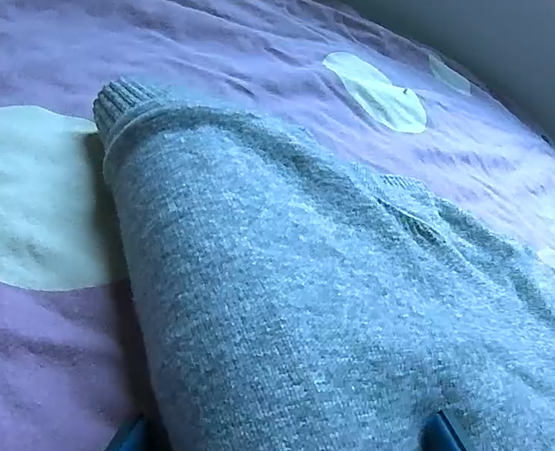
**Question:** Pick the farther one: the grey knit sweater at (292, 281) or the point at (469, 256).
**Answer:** The point at (469, 256)

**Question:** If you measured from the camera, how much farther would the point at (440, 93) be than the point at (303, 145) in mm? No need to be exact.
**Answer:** 315 millimetres

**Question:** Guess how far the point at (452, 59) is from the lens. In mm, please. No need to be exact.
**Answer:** 639 millimetres

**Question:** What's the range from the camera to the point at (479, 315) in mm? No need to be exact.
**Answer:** 168 millimetres

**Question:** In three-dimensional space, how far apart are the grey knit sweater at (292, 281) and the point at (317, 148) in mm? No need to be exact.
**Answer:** 79 millimetres

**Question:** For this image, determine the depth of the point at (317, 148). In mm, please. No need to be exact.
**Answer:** 181 millimetres

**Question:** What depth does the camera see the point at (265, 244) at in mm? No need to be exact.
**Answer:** 124 millimetres

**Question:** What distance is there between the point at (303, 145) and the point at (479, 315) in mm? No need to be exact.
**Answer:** 95 millimetres

